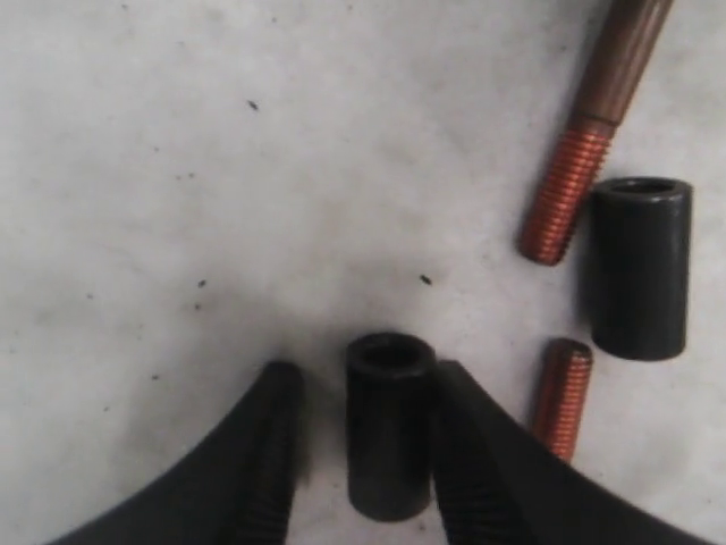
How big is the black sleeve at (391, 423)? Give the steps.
True size ≈ 3.8 cm
Endpoints: (390, 332), (393, 521)
Size in pixels = √((393 - 390)² + (521 - 332)²) = 189 px
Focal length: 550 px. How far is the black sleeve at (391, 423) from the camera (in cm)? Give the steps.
Distance = focal length · true size / size in pixels = 550 · 3.8 / 189 = 11.1 cm
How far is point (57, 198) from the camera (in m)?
0.099
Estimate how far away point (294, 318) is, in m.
0.112
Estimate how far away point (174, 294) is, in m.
0.107
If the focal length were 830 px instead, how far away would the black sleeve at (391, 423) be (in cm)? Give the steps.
Distance = focal length · true size / size in pixels = 830 · 3.8 / 189 = 16.7 cm
